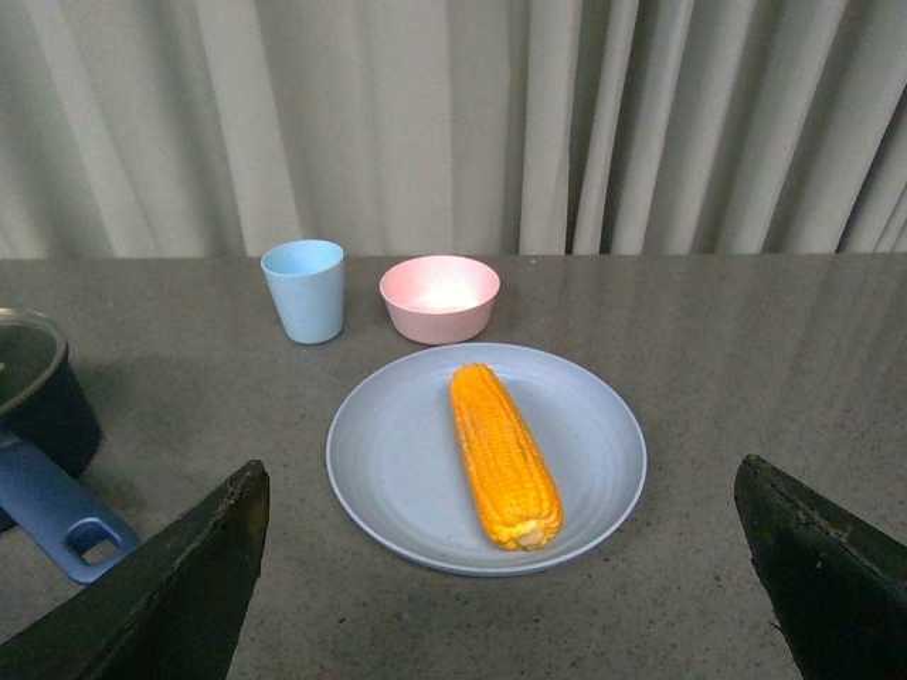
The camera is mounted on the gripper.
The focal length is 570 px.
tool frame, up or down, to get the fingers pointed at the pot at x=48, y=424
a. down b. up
a.
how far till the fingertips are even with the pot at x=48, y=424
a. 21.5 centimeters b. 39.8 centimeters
a.
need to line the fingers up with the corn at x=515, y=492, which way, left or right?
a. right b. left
a.
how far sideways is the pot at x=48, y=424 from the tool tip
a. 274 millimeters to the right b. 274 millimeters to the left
b.
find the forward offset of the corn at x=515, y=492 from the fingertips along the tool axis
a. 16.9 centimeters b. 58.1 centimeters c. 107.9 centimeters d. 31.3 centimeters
a.
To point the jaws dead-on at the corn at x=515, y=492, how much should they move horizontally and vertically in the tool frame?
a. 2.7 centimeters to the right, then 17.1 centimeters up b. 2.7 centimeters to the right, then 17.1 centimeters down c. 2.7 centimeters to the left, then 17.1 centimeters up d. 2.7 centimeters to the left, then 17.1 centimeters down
b.
